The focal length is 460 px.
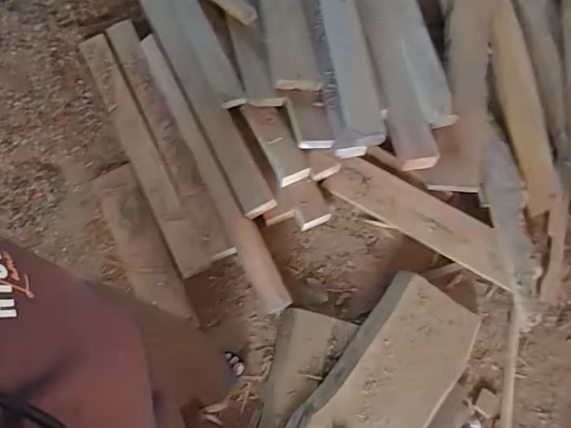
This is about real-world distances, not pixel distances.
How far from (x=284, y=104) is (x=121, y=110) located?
0.593 metres

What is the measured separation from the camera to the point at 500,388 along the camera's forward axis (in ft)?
4.531

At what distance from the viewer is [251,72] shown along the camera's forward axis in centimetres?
159.9

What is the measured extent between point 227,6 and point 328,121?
0.573 m

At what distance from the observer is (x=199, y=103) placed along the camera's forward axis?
1597 millimetres

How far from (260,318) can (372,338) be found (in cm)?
33.5

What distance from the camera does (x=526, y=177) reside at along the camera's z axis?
61.52 inches

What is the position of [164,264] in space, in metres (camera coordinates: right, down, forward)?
(-0.392, 0.162, 1.448)

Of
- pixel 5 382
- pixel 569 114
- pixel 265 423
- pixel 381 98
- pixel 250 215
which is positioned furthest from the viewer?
pixel 569 114

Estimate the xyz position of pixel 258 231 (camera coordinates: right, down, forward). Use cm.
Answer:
(-8.7, 5.7, 146.5)

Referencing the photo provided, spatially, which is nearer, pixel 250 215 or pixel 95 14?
pixel 250 215

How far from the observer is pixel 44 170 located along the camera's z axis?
62.21 inches

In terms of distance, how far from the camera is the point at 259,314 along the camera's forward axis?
1.404 meters

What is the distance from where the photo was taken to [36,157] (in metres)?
1.596

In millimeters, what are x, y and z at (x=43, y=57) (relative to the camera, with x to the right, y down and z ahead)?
(-944, -612, 1734)

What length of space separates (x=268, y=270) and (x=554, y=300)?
873mm

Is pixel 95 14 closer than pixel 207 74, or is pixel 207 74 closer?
pixel 207 74

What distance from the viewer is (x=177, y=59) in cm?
168.7

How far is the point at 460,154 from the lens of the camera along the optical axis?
1633 millimetres

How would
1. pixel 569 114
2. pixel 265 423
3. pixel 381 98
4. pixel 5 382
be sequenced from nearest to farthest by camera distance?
1. pixel 5 382
2. pixel 265 423
3. pixel 381 98
4. pixel 569 114

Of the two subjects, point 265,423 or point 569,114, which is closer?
point 265,423

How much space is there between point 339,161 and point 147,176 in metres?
0.641

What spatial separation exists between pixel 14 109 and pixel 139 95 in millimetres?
484
